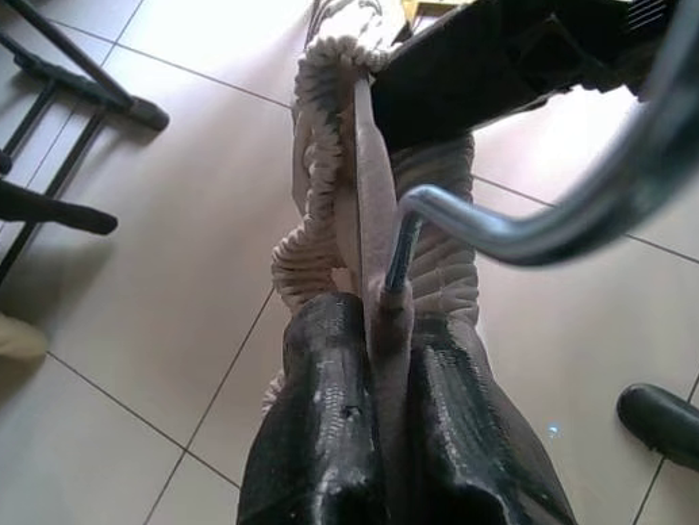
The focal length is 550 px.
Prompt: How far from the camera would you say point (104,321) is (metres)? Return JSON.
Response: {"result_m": 0.901}

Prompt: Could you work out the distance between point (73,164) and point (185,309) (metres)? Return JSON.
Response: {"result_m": 0.385}

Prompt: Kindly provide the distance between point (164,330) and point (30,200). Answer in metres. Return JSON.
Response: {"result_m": 0.279}

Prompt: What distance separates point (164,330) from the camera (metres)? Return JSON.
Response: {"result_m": 0.872}

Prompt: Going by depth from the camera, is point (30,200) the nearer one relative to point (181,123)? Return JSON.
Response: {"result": true}

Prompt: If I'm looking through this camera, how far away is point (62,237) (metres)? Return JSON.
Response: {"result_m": 0.969}

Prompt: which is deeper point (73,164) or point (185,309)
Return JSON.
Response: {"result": "point (73,164)"}

